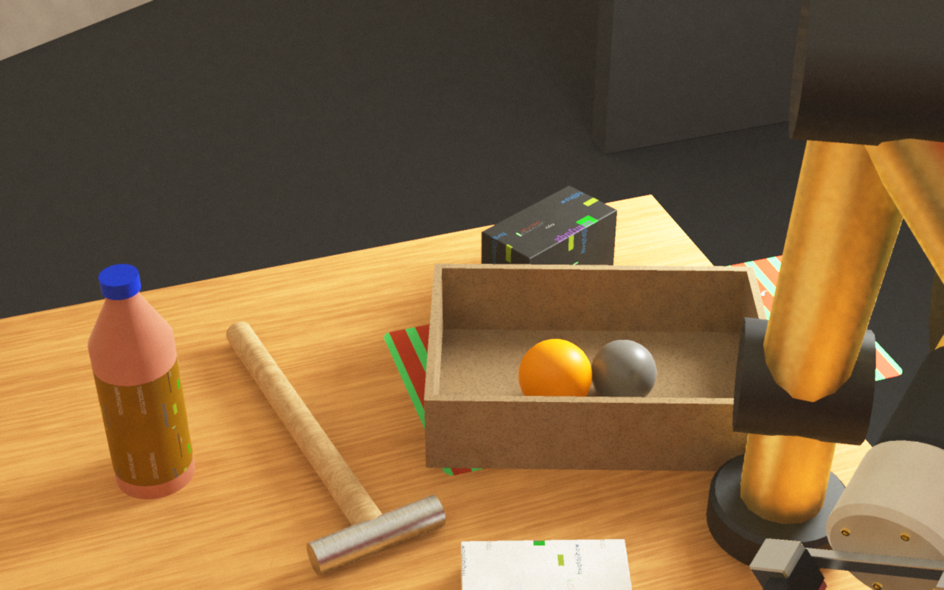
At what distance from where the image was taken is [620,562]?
103.3 cm

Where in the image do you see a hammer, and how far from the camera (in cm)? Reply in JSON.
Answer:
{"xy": [332, 470], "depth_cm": 112.2}

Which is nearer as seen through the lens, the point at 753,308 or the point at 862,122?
the point at 862,122

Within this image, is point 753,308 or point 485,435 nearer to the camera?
point 485,435

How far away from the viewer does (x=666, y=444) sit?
113.9cm

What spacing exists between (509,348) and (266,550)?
32.6 cm

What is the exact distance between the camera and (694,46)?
318.7 cm

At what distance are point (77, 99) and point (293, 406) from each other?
2565mm

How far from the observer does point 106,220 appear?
3.044 m

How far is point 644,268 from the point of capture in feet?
4.175

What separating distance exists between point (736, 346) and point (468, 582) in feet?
1.342

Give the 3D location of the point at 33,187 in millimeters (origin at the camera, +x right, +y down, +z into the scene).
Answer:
(-1023, -250, 3162)

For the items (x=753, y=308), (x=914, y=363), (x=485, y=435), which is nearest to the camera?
(x=485, y=435)

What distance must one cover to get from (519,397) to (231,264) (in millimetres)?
1872

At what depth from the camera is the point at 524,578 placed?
1020 millimetres

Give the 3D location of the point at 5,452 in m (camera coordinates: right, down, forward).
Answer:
(-0.405, 0.137, 1.178)

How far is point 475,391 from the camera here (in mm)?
1238

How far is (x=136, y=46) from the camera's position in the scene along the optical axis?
377.7 centimetres

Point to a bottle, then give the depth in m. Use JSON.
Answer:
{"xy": [139, 390], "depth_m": 1.064}
